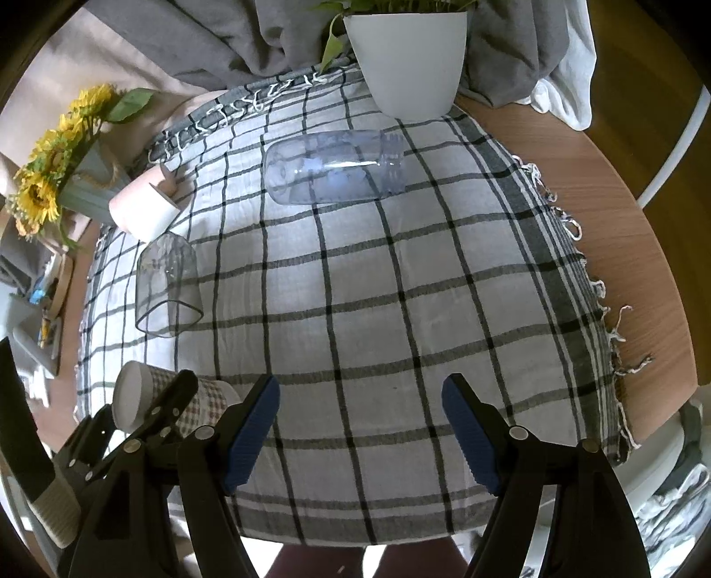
Operator: what is distance between the cup at (145, 395) and the spot at (383, 257)
Robot: Close to 20.6 centimeters.
Operator: What's the depth to the cup at (145, 395)?
Robot: I'd estimate 12.4 centimeters.
Operator: Does the spot at (383, 257) fall at a range of less than 40 centimeters from the camera? Answer yes or no.
Robot: yes
Operator: Check whether the spot at (277, 164) lies at a greater depth than the spot at (203, 263). Answer yes or no.
Robot: no
Operator: Say how far the spot at (141, 176) is from the spot at (277, 164).
Robot: Close to 26.2 centimeters.
Operator: How far is the spot at (557, 454) located from the spot at (521, 154)?
Robot: The distance is about 32.0 centimeters.
